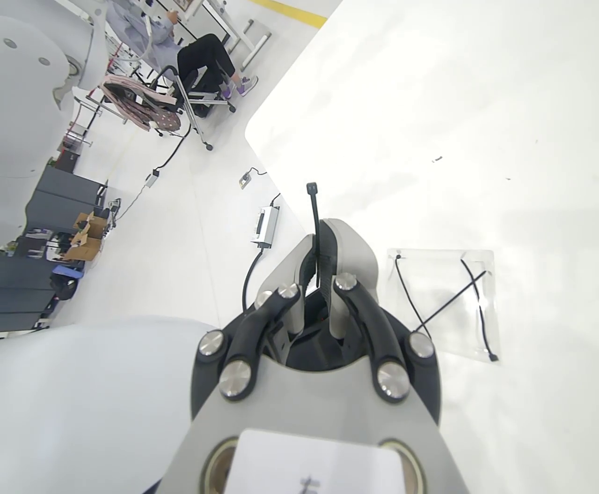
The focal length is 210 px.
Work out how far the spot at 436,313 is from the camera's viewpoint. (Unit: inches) 8.9 in
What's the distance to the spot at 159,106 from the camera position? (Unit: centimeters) 210.9 cm
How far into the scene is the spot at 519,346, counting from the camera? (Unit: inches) 7.4 in
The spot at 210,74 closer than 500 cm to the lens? Yes
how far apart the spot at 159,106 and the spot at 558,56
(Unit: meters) 2.851 m
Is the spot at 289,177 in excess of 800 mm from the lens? No
